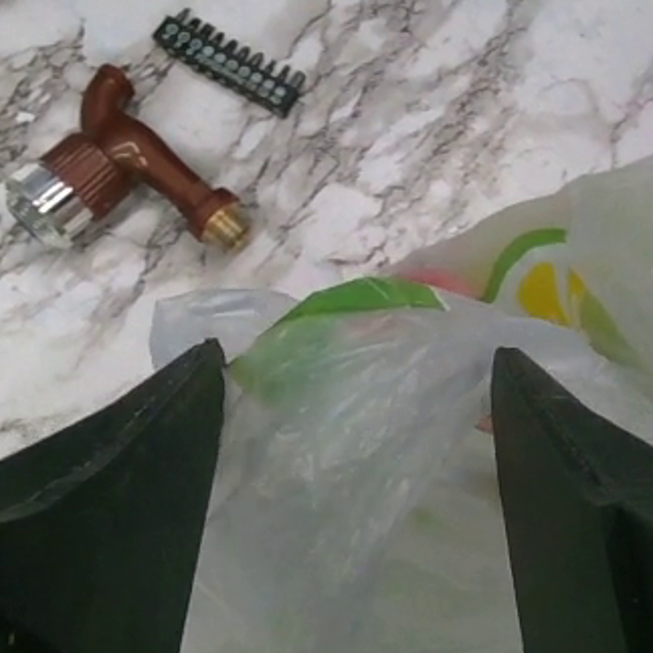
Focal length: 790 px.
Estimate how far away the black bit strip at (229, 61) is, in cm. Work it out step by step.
Actual size ≈ 7.8 cm
Edge pixels: (161, 23), (299, 100)
Apparent size = √((299 - 161)² + (100 - 23)²) = 158 px
Depth = focal length × actual size / apparent size = 790 × 7.8 / 158 = 39.0 cm
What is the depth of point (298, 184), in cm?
38.7
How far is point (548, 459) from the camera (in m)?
0.101
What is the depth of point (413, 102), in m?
0.402
